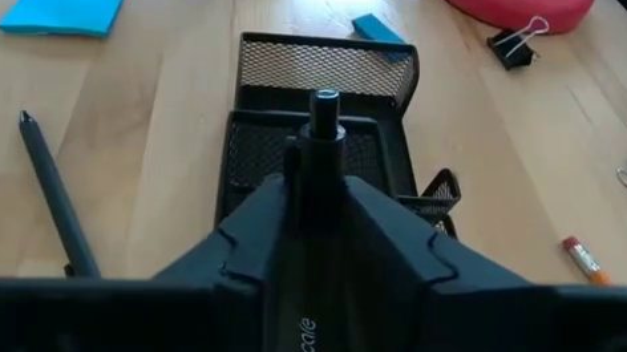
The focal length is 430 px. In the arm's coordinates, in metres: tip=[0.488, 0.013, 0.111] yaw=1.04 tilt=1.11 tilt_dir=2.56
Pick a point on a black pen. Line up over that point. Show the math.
Black pen: at (83, 264)
Where the gripper would land: (314, 195)
Error right in the picture ~ -0.090 m
Error up in the picture ~ 0.026 m (measured in the arm's xy plane; from this camera angle, the point appears below the landing spot)
Picture right, in the arm's axes = (cos(yaw), sin(yaw)) = (cos(1.04), sin(1.04)) = (0.506, 0.862)
Picture up, in the arm's axes = (-sin(yaw), cos(yaw)) = (-0.862, 0.506)
Move = error right * picture right + error up * picture up = -0.090 * (0.506, 0.862) + 0.026 * (-0.862, 0.506) = (-0.068, -0.064) m
Target = tip + move = (0.488, 0.013) + (-0.068, -0.064) = (0.420, -0.051) m
Distance to move = sqrt((-0.068)**2 + (-0.064)**2) = 0.093 m
Lined up before the move (within 0.02 m)? 0.093 >= 0.02, so no
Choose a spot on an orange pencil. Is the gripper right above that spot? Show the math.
Orange pencil: at (585, 262)
Where the gripper would land: (314, 195)
Error right in the picture ~ 0.164 m
Error up in the picture ~ 0.038 m (measured in the arm's xy plane; from this camera angle, the point appears below the landing spot)
Picture right, in the arm's axes = (cos(yaw), sin(yaw)) = (cos(1.04), sin(1.04)) = (0.506, 0.862)
Picture up, in the arm's axes = (-sin(yaw), cos(yaw)) = (-0.862, 0.506)
Move = error right * picture right + error up * picture up = 0.164 * (0.506, 0.862) + 0.038 * (-0.862, 0.506) = (0.050, 0.161) m
Target = tip + move = (0.488, 0.013) + (0.050, 0.161) = (0.538, 0.174) m
Distance to move = sqrt(0.050**2 + 0.161**2) = 0.169 m
Lined up (within 0.02 m)? 0.169 >= 0.02, so no
